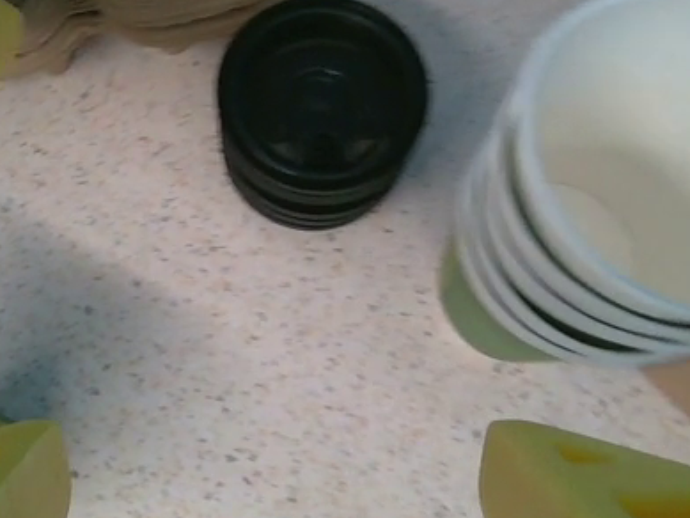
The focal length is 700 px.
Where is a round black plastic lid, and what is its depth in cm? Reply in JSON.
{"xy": [321, 82], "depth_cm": 31.7}
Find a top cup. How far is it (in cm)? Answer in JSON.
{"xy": [669, 105], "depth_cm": 19.3}
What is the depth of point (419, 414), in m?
0.313
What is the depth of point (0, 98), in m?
0.380
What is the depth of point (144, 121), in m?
0.371
